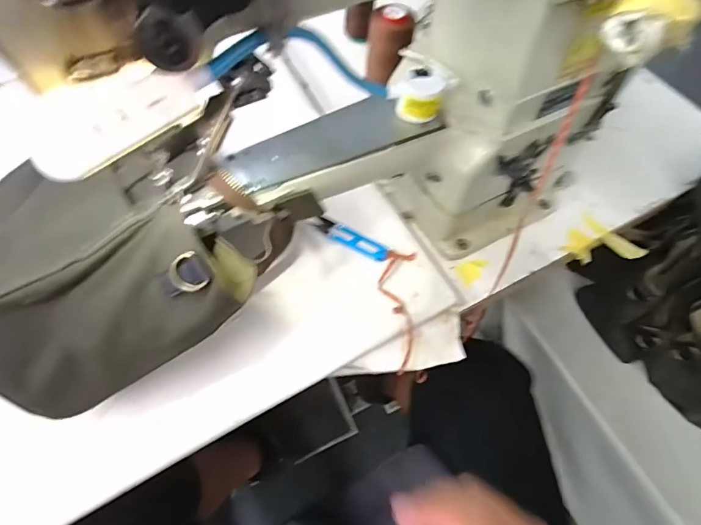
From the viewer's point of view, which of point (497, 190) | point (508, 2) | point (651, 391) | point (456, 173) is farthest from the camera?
point (651, 391)

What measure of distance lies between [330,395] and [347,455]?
0.143 m

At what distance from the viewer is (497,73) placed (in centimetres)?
31.7

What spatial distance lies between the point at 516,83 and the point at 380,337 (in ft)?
0.806

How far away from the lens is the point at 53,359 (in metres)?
0.298

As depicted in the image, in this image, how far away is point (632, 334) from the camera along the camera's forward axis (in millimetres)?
560

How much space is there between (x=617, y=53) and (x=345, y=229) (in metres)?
0.283

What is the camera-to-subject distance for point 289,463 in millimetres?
922

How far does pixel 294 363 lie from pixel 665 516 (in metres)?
0.557

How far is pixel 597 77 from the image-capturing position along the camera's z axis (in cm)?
33.8

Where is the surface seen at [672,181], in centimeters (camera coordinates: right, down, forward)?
(40.9, -10.3, 51.8)

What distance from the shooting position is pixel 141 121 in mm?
193

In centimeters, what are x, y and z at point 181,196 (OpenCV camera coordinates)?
(-12.3, -4.8, 29.6)

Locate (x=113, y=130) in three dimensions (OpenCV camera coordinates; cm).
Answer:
(-11.0, -6.1, 18.8)

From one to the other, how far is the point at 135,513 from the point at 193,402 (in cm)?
26.7

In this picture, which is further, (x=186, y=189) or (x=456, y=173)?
(x=456, y=173)

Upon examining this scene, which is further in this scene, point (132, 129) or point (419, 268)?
point (419, 268)

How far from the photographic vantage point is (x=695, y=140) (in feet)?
1.784

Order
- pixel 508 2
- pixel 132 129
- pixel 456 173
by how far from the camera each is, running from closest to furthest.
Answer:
pixel 132 129
pixel 508 2
pixel 456 173

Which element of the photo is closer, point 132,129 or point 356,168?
point 132,129

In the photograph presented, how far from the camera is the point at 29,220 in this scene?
0.321 m

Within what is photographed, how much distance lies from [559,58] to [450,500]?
31.4cm

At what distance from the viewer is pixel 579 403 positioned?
0.620 meters
